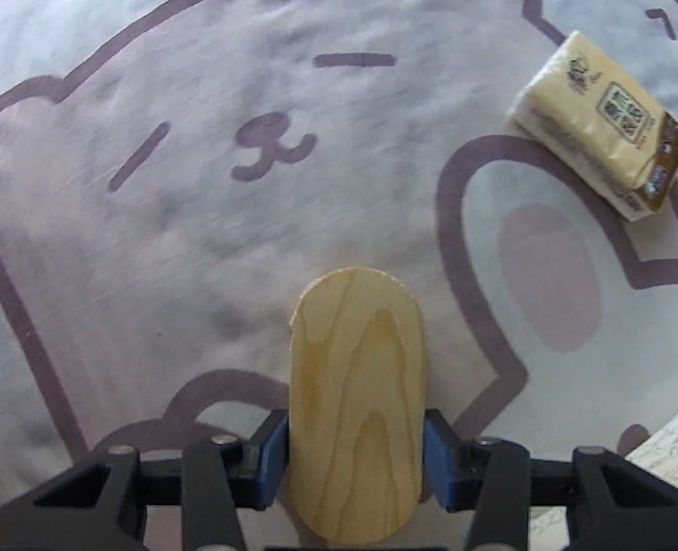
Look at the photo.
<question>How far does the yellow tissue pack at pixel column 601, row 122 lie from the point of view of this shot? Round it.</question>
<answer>~16cm</answer>
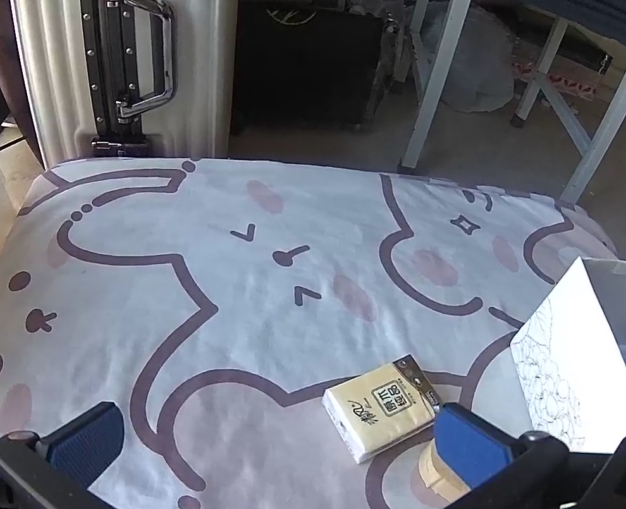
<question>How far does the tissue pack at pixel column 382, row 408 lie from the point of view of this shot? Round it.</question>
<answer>~30cm</answer>
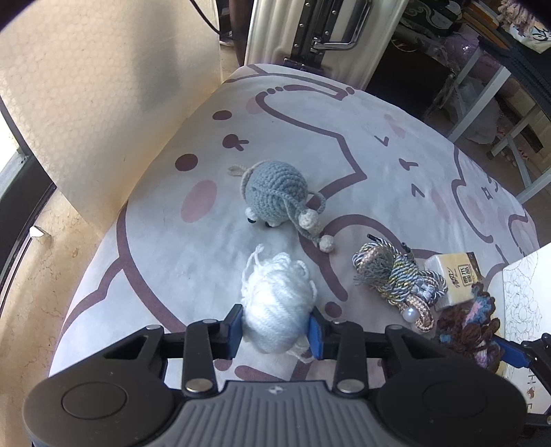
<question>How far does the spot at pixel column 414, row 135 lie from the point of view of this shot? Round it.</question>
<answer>~32cm</answer>
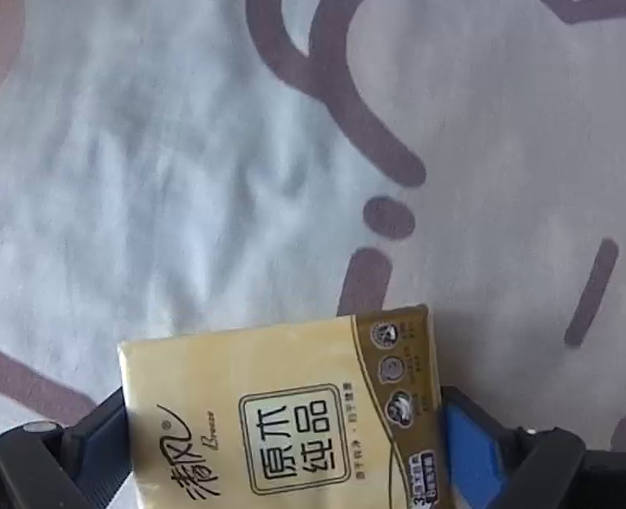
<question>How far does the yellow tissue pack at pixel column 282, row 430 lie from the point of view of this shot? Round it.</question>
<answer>~13cm</answer>
